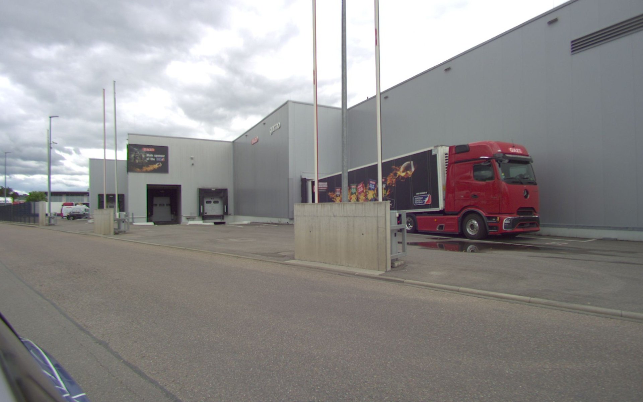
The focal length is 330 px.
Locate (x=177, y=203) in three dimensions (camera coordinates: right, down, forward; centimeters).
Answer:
(-1856, 46, 4456)

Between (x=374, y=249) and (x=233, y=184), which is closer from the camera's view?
(x=374, y=249)

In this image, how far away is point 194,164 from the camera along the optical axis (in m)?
39.8

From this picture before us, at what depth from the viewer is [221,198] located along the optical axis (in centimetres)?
4122

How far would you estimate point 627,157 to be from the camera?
12.2 meters

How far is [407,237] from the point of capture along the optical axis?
7.51m

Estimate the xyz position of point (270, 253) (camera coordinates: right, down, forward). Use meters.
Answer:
(-1.39, 1.55, 10.01)

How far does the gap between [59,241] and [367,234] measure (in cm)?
1602

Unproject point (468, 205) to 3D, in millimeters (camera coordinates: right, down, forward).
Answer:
(6187, 219, 13616)

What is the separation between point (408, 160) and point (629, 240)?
8622 mm

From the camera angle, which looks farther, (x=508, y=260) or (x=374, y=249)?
(x=508, y=260)

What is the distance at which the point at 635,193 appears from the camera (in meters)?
12.0

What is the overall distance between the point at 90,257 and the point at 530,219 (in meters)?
15.3

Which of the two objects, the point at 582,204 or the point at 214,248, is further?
the point at 582,204

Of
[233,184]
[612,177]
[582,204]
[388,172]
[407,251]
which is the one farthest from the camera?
[233,184]

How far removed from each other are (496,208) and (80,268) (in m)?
13.4

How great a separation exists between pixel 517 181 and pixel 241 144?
30937mm

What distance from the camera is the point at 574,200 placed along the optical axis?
13.6 meters

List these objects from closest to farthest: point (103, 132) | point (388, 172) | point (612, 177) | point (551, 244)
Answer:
point (551, 244), point (612, 177), point (388, 172), point (103, 132)

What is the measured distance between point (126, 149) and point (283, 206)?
2116cm

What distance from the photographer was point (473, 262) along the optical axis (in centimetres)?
765

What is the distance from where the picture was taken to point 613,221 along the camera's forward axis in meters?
12.5

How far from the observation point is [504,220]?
1228cm
